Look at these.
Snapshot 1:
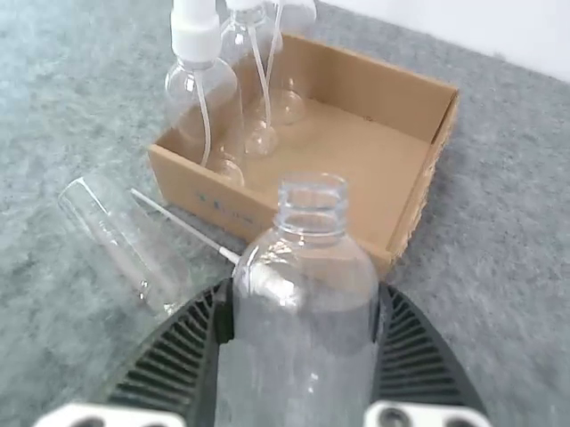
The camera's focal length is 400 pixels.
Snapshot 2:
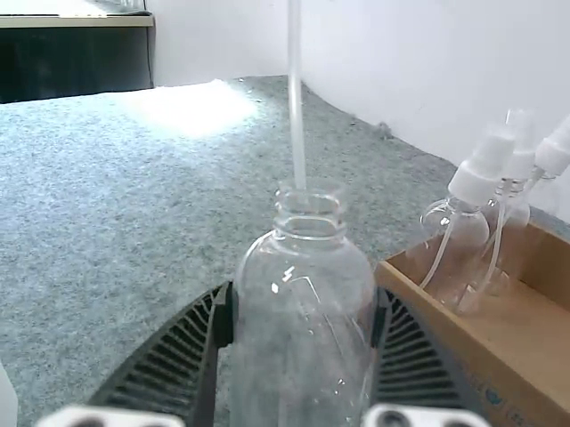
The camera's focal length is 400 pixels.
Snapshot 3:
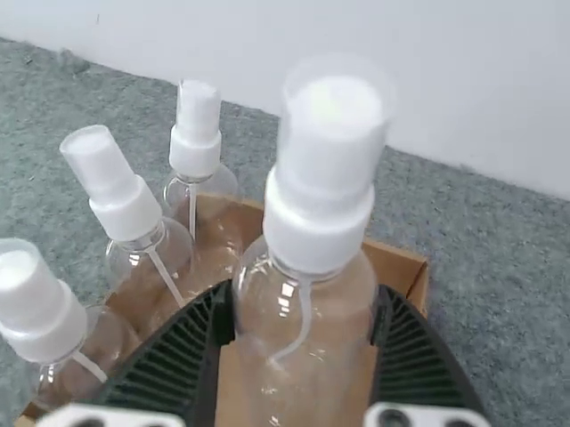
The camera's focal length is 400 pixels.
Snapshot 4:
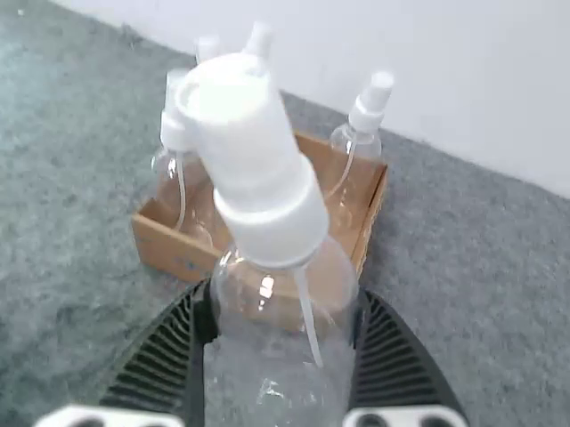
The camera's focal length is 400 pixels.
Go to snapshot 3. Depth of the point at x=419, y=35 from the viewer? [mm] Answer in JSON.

{"value_mm": 328}

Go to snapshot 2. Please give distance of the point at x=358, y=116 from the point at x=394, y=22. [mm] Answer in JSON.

{"value_mm": 154}

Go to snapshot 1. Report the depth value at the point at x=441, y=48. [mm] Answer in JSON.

{"value_mm": 384}

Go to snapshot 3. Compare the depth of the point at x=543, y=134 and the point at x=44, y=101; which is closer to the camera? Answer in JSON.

{"value": "point at x=543, y=134"}

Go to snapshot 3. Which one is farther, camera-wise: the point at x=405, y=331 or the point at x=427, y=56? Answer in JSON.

{"value": "point at x=427, y=56"}

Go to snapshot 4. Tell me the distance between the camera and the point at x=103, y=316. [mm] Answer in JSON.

{"value_mm": 293}

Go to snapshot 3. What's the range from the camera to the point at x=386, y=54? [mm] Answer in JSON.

{"value_mm": 349}

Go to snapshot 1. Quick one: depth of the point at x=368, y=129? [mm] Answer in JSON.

{"value_mm": 316}

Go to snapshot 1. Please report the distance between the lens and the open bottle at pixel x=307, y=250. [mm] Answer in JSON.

{"value_mm": 116}

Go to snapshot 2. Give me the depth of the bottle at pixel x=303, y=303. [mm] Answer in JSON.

{"value_mm": 113}

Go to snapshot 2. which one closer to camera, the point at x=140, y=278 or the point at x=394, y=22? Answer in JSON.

{"value": "point at x=140, y=278"}

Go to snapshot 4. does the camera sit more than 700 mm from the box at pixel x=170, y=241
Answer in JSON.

{"value": false}

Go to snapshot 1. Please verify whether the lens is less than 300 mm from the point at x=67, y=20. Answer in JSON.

{"value": false}

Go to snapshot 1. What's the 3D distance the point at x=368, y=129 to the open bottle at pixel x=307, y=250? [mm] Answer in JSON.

{"value_mm": 222}

